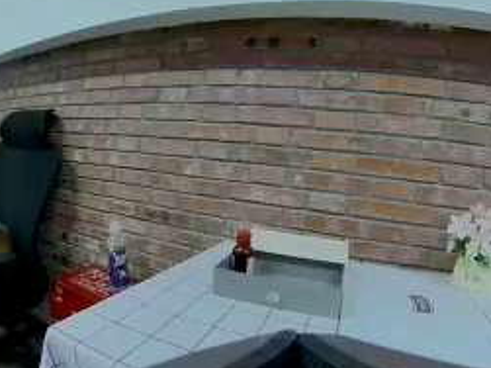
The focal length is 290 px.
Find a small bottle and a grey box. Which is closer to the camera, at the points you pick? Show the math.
Small bottle: pixel (245, 257), depth ≈ 58.6 cm
Grey box: pixel (278, 282), depth ≈ 50.2 cm
Comparison: 50.2 < 58.6
Closer: grey box
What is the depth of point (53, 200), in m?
1.14
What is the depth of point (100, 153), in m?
1.05
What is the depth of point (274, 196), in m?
0.87
